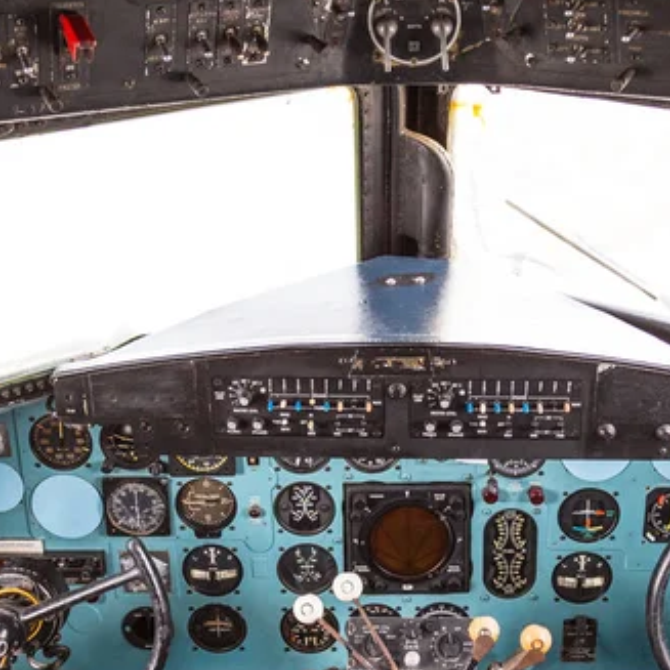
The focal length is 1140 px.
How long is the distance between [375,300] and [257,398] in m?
0.38

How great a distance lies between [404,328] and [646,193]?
81 centimetres

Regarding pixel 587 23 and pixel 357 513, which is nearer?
pixel 587 23

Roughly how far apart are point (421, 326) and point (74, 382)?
671 millimetres

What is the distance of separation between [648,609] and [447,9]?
1269 mm

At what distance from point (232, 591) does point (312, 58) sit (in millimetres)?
1288

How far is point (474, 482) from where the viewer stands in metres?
2.67

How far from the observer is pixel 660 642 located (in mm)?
2134

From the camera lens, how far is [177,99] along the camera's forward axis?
2.40 m

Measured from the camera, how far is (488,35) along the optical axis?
2.41m

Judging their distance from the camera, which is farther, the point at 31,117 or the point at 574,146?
the point at 574,146

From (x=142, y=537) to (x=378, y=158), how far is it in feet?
3.59

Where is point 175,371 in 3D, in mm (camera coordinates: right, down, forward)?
(-306, 72, 2224)

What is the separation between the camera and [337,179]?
291 centimetres

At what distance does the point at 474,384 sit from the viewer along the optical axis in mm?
2209

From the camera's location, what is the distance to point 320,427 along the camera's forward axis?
7.52 feet

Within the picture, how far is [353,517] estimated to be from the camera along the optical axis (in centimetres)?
271

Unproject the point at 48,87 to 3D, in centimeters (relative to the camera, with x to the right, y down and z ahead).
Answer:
(-54, -46, 224)

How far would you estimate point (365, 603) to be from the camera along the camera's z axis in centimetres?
281

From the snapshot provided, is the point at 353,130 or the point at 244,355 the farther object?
the point at 353,130

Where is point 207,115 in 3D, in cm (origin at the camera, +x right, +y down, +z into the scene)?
(-30, -51, 277)
